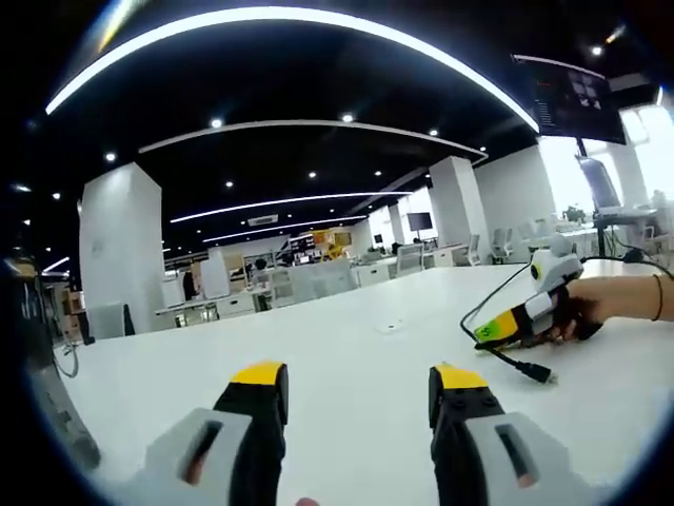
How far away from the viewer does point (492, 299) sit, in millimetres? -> 473 millimetres
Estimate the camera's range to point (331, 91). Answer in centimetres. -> 209.1 centimetres
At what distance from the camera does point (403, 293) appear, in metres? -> 0.778 metres
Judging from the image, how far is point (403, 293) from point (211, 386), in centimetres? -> 66.3 centimetres
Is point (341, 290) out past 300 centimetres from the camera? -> no
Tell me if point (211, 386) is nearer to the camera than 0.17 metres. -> no
